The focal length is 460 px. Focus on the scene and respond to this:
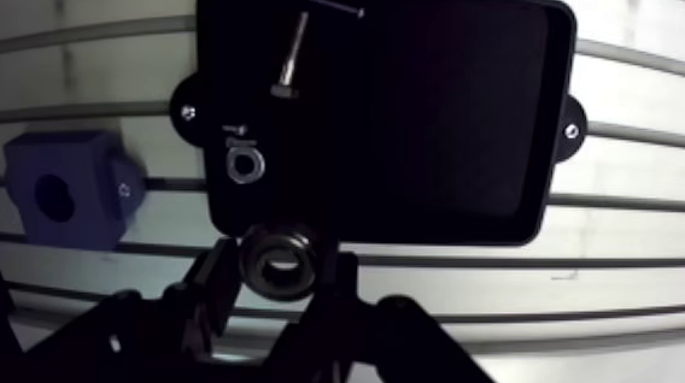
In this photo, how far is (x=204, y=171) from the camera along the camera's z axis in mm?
276

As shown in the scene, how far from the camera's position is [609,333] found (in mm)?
327

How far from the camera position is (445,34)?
23.2cm

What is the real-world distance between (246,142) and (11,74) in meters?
0.180

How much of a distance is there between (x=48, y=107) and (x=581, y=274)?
39.5cm

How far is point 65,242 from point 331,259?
8.48 inches

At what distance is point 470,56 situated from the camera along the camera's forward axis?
23.7cm

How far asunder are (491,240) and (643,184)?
121 mm

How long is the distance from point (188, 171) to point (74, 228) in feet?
0.295

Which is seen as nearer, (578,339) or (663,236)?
(663,236)

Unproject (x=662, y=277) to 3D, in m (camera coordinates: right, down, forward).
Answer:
(0.258, 0.067, 0.303)

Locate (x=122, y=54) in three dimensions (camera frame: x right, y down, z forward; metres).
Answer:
(-0.131, -0.082, 0.245)

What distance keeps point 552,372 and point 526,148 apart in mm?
201

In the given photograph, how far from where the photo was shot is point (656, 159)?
26.1 centimetres

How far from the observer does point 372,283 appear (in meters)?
0.307

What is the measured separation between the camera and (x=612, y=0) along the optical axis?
22.0 centimetres

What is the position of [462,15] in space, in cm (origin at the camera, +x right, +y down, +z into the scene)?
(6.3, -9.5, 22.8)

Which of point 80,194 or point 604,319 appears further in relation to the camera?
point 604,319

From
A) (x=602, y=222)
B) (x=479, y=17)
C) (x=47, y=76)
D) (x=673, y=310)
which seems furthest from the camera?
(x=673, y=310)

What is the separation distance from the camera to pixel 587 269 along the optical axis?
0.985 feet

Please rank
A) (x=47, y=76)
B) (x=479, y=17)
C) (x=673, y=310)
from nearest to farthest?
(x=479, y=17) < (x=47, y=76) < (x=673, y=310)

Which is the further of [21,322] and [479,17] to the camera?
[21,322]

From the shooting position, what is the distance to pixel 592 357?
1.065 ft
